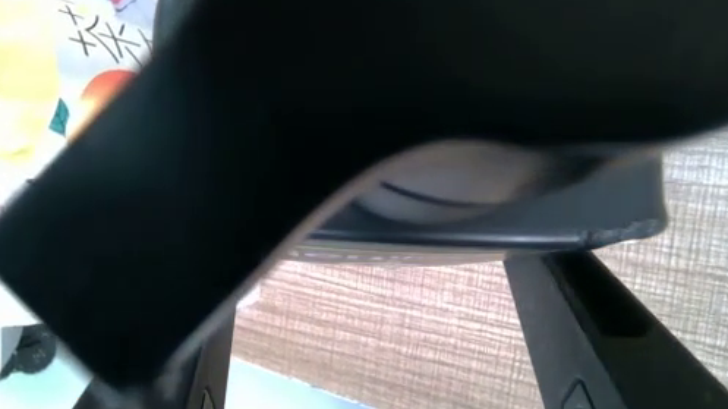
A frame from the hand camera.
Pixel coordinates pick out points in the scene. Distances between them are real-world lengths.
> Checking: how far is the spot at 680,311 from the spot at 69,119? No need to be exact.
Approx. 9 inches.
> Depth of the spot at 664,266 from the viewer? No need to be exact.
Approx. 7 inches.
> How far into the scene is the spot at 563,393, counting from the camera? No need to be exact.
Approx. 4 inches.
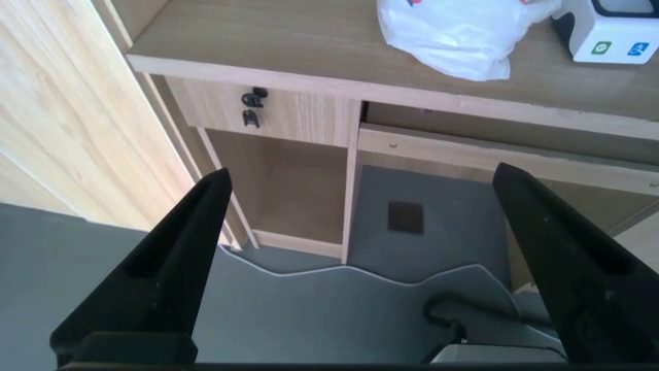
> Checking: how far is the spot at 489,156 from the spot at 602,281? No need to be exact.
Approx. 17 inches.
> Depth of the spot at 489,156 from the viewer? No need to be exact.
Approx. 19 inches.
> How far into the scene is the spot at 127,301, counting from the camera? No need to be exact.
Approx. 3 inches.
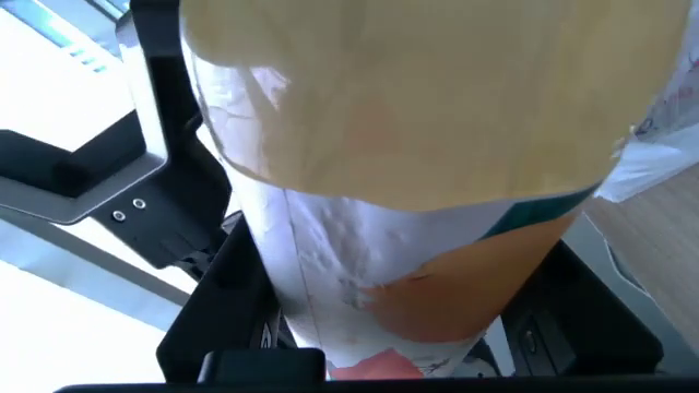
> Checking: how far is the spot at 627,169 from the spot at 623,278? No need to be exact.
Approx. 5 inches.
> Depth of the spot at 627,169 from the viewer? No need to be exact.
Approx. 16 inches.
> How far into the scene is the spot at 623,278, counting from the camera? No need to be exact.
Approx. 16 inches.
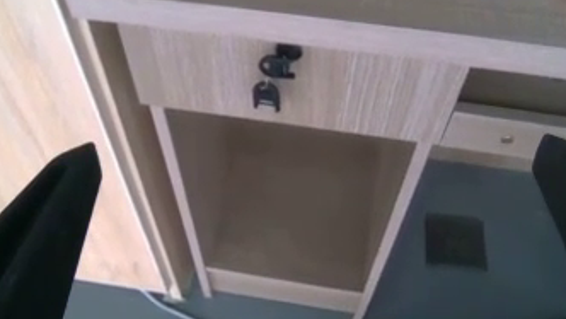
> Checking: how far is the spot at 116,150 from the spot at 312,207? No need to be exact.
Approx. 16 inches.
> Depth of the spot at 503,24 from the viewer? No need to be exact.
Approx. 15 inches.
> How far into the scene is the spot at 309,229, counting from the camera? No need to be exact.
Approx. 35 inches.
